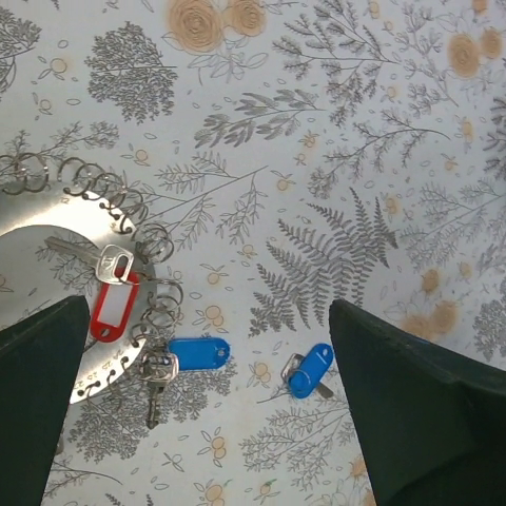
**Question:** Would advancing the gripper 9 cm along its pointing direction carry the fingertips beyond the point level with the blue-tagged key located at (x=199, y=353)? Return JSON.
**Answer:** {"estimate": true}

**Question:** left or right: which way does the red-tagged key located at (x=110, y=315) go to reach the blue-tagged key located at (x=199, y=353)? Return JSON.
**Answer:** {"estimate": "right"}

